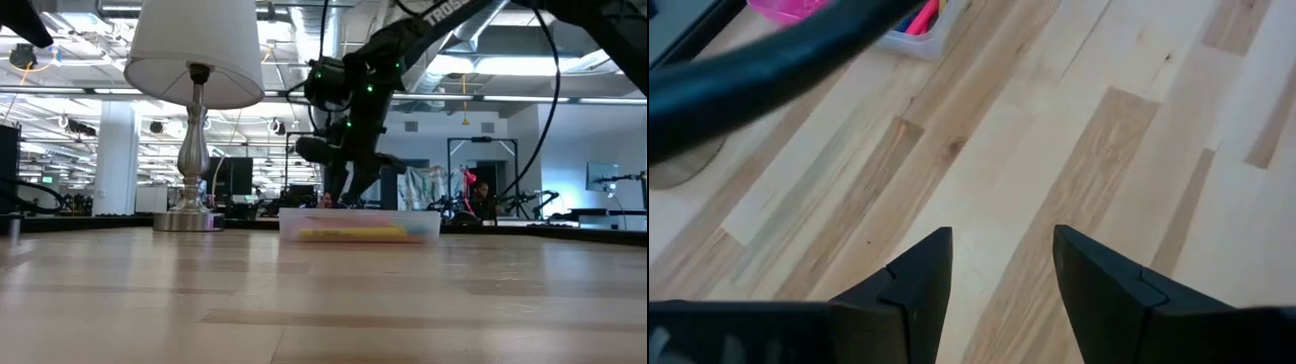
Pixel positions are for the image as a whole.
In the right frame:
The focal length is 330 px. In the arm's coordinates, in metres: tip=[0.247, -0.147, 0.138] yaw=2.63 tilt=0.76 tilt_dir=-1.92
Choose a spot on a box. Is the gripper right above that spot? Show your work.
Box: pixel (914, 24)
Going straight down, the gripper lands at: (1018, 287)
Offset right in the picture: about -0.095 m
Offset up in the picture: about 0.265 m
Picture right, in the arm's axes = (cos(yaw), sin(yaw)) = (cos(2.63), sin(2.63)) = (-0.872, 0.490)
Picture up, in the arm's axes = (-sin(yaw), cos(yaw)) = (-0.490, -0.872)
Move = offset right * picture right + offset up * picture up = -0.095 * (-0.872, 0.490) + 0.265 * (-0.490, -0.872) = (-0.047, -0.278) m
Goal = tip + move = (0.247, -0.147) + (-0.047, -0.278) = (0.200, -0.425) m
Distance to move = sqrt((-0.047)^2 + (-0.278)^2) = 0.282 m
Lined up (within 0.02 m)? 0.282 >= 0.02, so no
